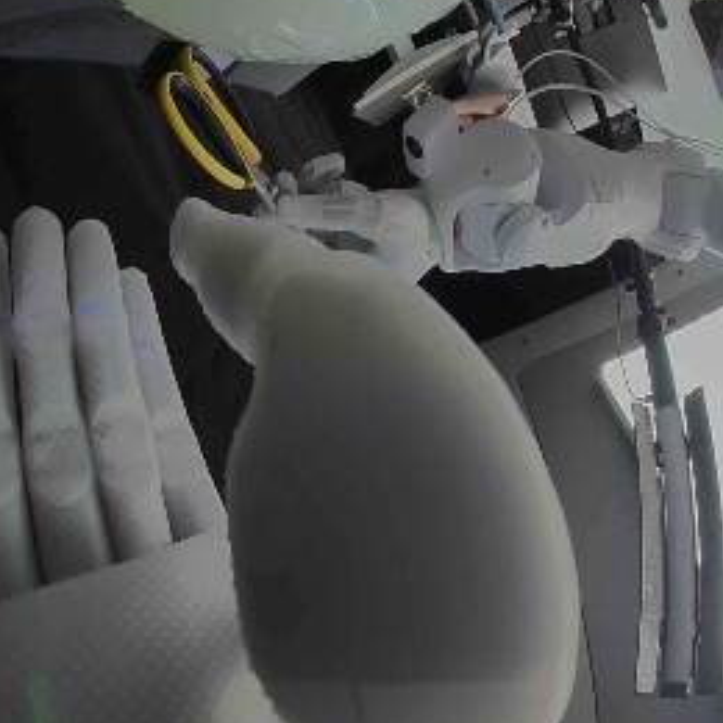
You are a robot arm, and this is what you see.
Prompt: Does point x=70, y=143 lie beyond 20 cm of the camera? Reply YES or NO.
Response: YES.

Prompt: How far from the camera would you say point x=490, y=315 is?
Response: 286 cm.

Prompt: How far would I have to move to get from point x=70, y=143 to point x=490, y=315 in a straight line?
Response: 281 cm.

